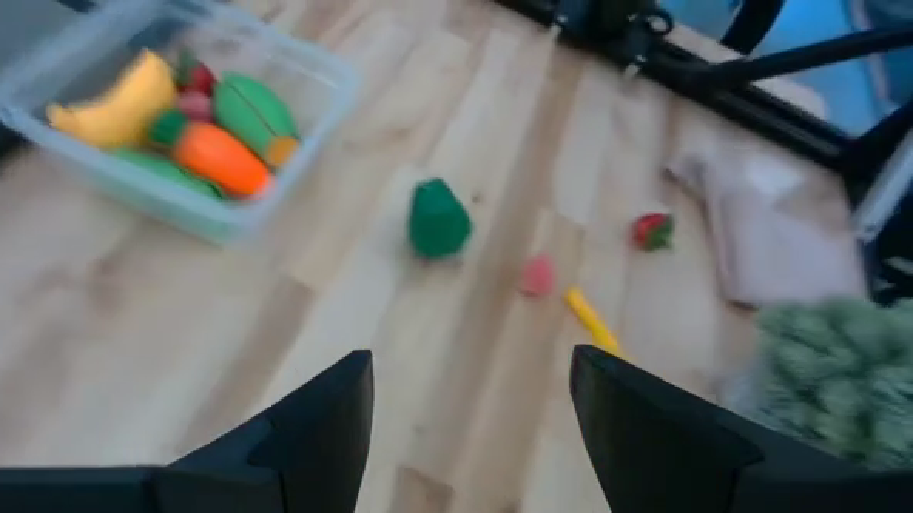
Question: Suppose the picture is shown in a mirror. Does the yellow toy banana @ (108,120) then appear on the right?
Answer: yes

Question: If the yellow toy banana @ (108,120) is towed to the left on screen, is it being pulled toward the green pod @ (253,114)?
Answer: no

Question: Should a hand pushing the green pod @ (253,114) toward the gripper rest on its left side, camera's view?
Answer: yes

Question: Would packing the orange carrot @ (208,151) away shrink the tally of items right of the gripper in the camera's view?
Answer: no

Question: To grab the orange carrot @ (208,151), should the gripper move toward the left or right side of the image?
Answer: left

